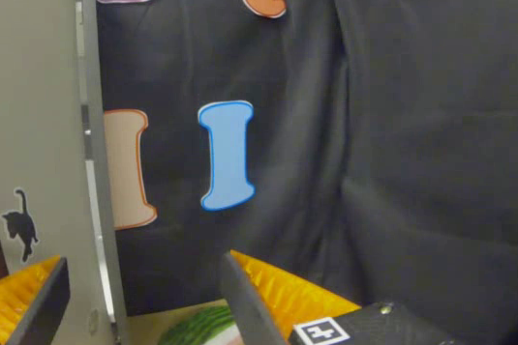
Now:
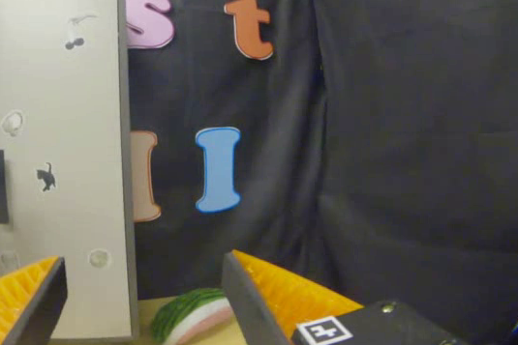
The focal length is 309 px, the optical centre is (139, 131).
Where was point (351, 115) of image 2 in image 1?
[380, 87]
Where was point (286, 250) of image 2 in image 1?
[305, 250]
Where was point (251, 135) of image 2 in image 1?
[266, 110]
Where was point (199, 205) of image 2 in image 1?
[205, 201]
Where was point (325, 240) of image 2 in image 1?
[349, 234]
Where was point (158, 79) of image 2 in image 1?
[145, 42]
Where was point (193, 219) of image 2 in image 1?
[197, 220]
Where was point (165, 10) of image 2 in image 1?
out of view
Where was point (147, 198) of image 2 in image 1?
[138, 197]
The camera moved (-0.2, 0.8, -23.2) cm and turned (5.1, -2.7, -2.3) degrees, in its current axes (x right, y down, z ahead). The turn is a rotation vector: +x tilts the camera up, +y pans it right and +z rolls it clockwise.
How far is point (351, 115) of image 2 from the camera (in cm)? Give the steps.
Same point in image 1: (380, 87)
Lens distortion: too large to triangulate
Depth by eye ≈ 91.2 cm
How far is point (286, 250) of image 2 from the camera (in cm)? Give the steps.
Same point in image 1: (305, 250)
Lens distortion: too large to triangulate
Depth by eye ≈ 98.6 cm
